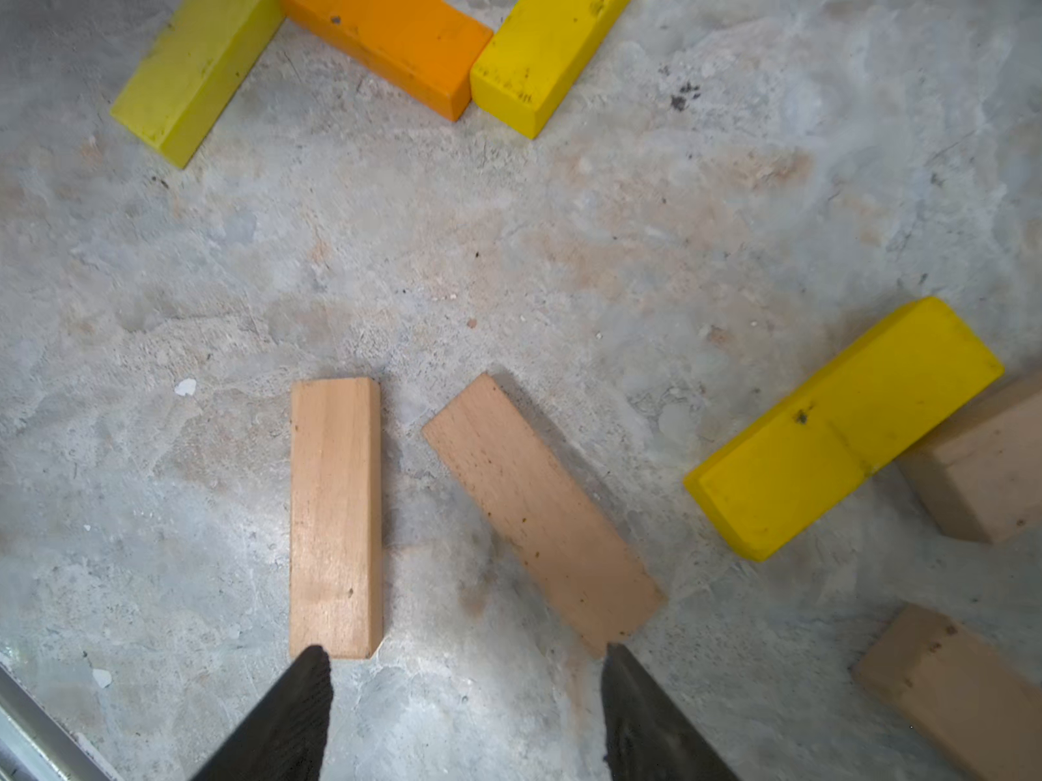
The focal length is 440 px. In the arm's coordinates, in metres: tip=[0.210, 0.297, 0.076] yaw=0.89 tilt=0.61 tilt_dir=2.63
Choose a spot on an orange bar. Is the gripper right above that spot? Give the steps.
Orange bar: at (414, 41)
Where the gripper would land: (481, 590)
Gap right in the image ~ -0.024 m
Gap up in the image ~ 0.189 m
Image right, in the arm's axes = (cos(yaw), sin(yaw)) = (cos(0.89), sin(0.89)) = (0.629, 0.777)
Image up, in the arm's axes = (-sin(yaw), cos(yaw)) = (-0.777, 0.629)
Move = gap right * image right + gap up * image up = -0.024 * (0.629, 0.777) + 0.189 * (-0.777, 0.629) = (-0.162, 0.100) m
Target = tip + move = (0.210, 0.297) + (-0.162, 0.100) = (0.048, 0.397) m
Length of the move = sqrt((-0.162)**2 + 0.100**2) = 0.190 m
Lined up (within 0.02 m)? 0.190 >= 0.02, so no
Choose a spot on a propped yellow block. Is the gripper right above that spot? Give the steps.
Propped yellow block: at (540, 50)
Where the gripper would land: (481, 590)
Gap right in the image ~ 0.022 m
Gap up in the image ~ 0.181 m
Image right, in the arm's axes = (cos(yaw), sin(yaw)) = (cos(0.89), sin(0.89)) = (0.629, 0.777)
Image up, in the arm's axes = (-sin(yaw), cos(yaw)) = (-0.777, 0.629)
Move = gap right * image right + gap up * image up = 0.022 * (0.629, 0.777) + 0.181 * (-0.777, 0.629) = (-0.127, 0.131) m
Target = tip + move = (0.210, 0.297) + (-0.127, 0.131) = (0.083, 0.428) m
Length of the move = sqrt((-0.127)**2 + 0.131**2) = 0.182 m
Lined up (within 0.02 m)? 0.182 >= 0.02, so no
